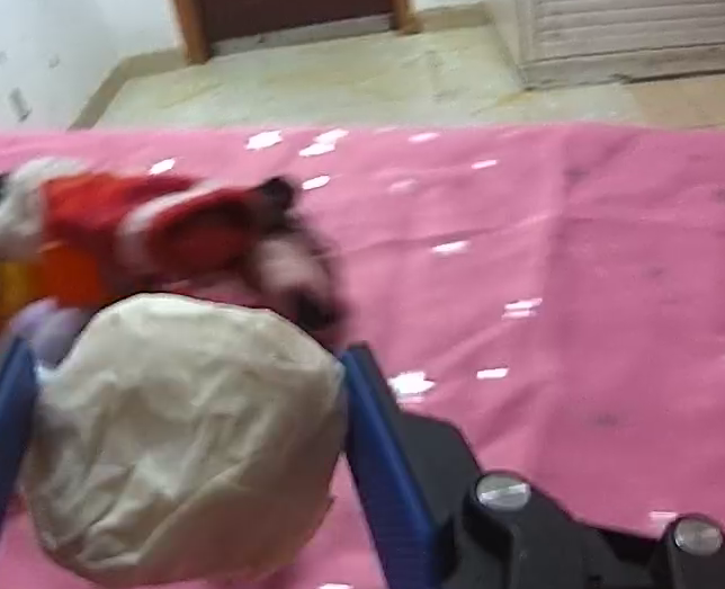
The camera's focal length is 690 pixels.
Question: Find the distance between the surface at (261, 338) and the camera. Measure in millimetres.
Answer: 108

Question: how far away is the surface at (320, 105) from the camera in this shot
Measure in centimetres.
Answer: 212.0

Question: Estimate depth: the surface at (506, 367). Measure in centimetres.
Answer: 24.7

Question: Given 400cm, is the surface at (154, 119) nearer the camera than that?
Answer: yes

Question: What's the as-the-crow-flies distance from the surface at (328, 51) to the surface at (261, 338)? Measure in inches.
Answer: 98.5

